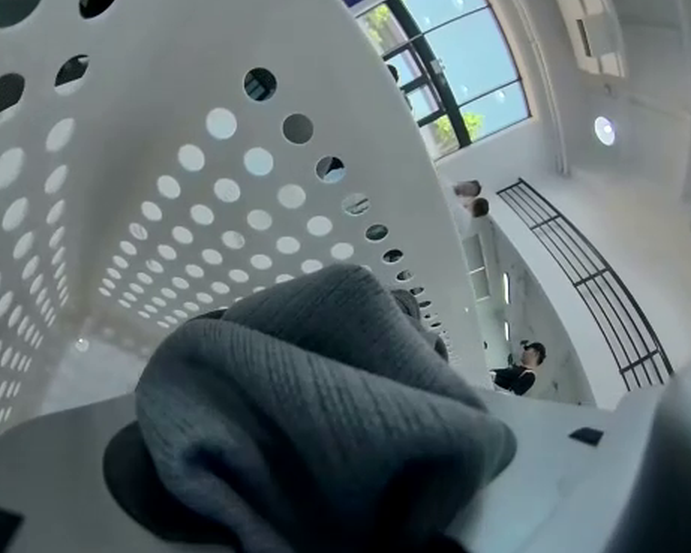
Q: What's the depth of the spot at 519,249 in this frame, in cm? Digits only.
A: 381.8
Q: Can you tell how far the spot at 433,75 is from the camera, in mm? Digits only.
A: 3475
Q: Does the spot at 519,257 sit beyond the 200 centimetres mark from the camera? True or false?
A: true
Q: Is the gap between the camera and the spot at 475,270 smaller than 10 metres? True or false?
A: true
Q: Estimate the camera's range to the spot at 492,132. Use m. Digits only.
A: 4.089
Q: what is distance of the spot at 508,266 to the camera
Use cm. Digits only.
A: 432.2
